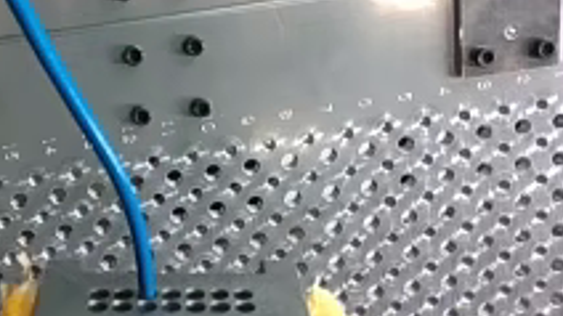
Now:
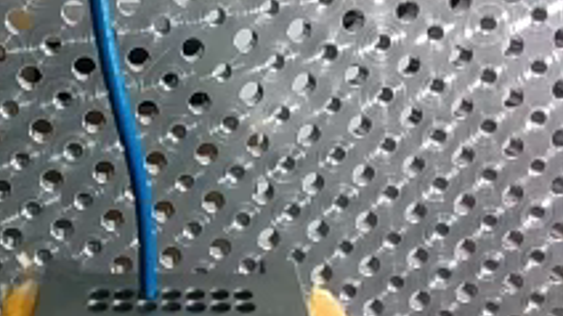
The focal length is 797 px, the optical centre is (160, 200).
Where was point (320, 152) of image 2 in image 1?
[380, 270]
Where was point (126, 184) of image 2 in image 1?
hidden
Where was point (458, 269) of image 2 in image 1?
out of view
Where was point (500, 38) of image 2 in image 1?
[512, 195]
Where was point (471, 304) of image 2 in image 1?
out of view
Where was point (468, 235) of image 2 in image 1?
out of view
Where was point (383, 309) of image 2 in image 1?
out of view
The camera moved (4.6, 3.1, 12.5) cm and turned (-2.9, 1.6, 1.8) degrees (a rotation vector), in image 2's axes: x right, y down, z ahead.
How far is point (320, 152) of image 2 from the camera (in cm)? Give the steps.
Same point in image 1: (380, 270)
Lens distortion: small
With the camera's turn undone = (380, 270) rotated by (2.9, -1.6, -1.8) degrees = (357, 223)
Parallax in y = 223 - 152 = 71 px
Pixels from centre = 223 - 200 = 23 px
Depth = (focal length * move down - pixels from centre * move ahead) / parallax = (797 * 3.1 - 23 * 12.5) / 71 = (2470.7 - 287.5) / 71 = 2183.2 / 71 = 30.7 cm
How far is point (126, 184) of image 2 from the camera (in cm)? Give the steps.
Same point in image 1: hidden, so can't triangulate
Estimated depth ≈ 30.6 cm
